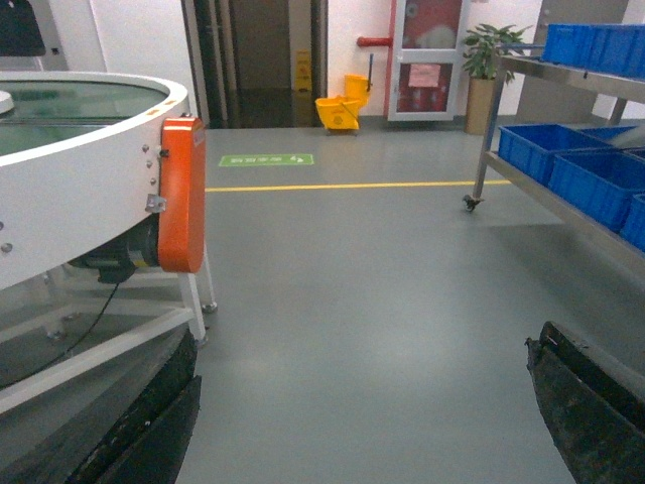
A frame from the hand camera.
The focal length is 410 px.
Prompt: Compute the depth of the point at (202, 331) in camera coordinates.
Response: Looks like 1.51 m.

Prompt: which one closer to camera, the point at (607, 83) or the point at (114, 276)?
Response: the point at (114, 276)

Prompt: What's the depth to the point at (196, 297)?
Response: That's 1.45 m.

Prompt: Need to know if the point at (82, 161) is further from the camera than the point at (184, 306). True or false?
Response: False.

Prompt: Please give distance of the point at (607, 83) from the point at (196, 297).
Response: roughly 1.66 m

